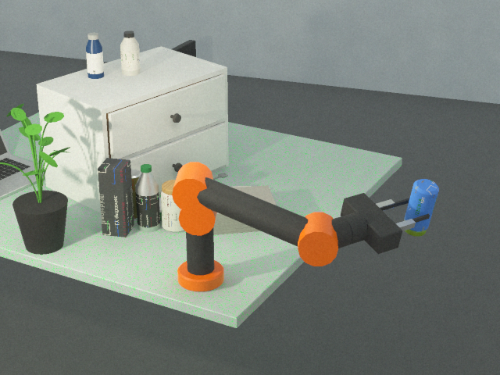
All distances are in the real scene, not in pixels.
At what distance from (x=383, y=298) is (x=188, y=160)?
1.347 meters

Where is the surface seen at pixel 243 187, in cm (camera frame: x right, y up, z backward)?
(-2.0, 0.1, -312.2)

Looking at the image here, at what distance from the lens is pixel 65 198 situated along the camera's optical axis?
9.101 ft

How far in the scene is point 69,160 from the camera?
9.866 ft

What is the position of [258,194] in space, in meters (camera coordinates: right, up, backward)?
(0.025, -0.021, -2.938)

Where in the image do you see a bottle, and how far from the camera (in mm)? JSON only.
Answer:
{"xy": [94, 57], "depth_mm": 3013}

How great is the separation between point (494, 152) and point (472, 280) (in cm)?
135.0

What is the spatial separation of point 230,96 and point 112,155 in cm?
333.8

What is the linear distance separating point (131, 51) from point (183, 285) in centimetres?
79.4

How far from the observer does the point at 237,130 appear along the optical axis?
139.04 inches

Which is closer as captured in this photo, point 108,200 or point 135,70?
point 108,200

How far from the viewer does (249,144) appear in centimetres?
342.3

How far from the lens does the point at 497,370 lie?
3696 mm

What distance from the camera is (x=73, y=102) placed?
9.507 feet

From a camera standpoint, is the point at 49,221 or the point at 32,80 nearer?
the point at 49,221

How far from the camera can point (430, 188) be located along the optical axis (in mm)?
2457

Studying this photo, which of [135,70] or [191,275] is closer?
[191,275]

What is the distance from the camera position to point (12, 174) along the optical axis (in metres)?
3.189
